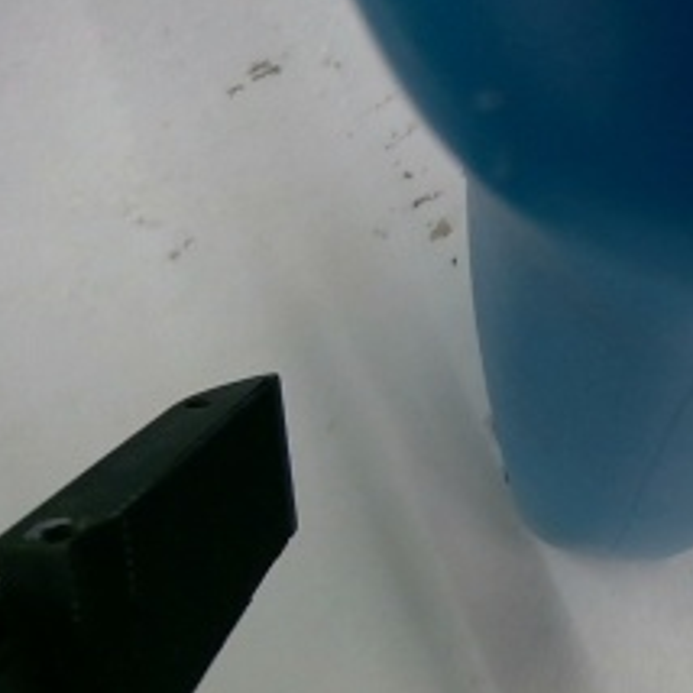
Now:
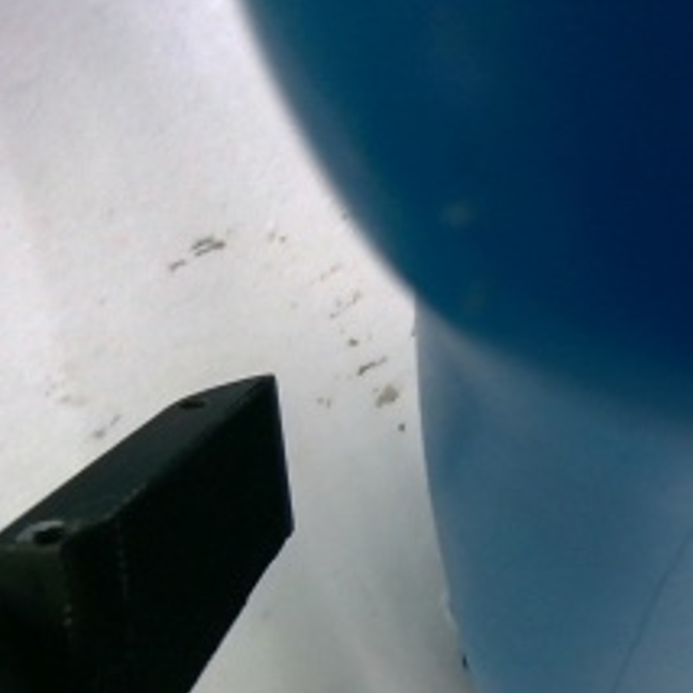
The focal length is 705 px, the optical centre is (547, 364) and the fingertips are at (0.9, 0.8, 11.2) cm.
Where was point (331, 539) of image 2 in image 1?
[386, 361]
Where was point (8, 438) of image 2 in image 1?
[93, 256]
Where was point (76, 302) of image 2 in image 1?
[142, 125]
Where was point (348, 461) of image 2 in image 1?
[403, 290]
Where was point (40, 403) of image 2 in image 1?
[118, 223]
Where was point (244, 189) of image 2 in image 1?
[298, 9]
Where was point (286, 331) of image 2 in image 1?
[343, 162]
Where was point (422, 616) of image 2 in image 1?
[470, 434]
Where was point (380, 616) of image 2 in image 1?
[431, 434]
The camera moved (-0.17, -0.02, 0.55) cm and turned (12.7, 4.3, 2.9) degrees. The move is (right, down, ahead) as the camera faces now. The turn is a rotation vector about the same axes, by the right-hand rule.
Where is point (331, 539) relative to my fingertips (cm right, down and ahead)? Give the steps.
Match in image 1: (386, 361)
Lens distortion: small
Without the rotation = (386, 361) rotated by (-12.7, -4.3, -2.9) degrees = (328, 531)
Shift in y = 531 − 539 = -8 px, too small to triangulate
Depth by eye ≈ 15.9 cm
Right of the camera = (x − centre x) × depth / focal length = (331 − 547) × 15.9 / 705 = -4.9 cm
Down from the camera = (y − centre y) × depth / focal length = (539 − 364) × 15.9 / 705 = 3.9 cm
Offset = (right, down, depth) − fingertips = (-4.9, 3.9, 15.9) − (0.9, 0.8, 11.2) = (-5.8, 3.1, 4.7) cm
If I closed now, would that point be between the fingertips? no
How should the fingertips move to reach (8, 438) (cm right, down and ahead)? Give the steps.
Match in image 1: (93, 256)
Lens distortion: small
Without the rotation = (93, 256) rotated by (-12.7, -4.3, -2.9) degrees = (16, 437)
Shift in x = 16 − 8 = 8 px, too small to triangulate
Depth by eye ≈ 16.8 cm
Right of the camera ≈ -13.0 cm
Down from the camera ≈ 1.8 cm
Offset = (right, down, depth) − fingertips = (-13.0, 1.8, 16.8) − (0.9, 0.8, 11.2) = (-13.9, 1.0, 5.6) cm
If I closed now, would that point be between the fingertips? no
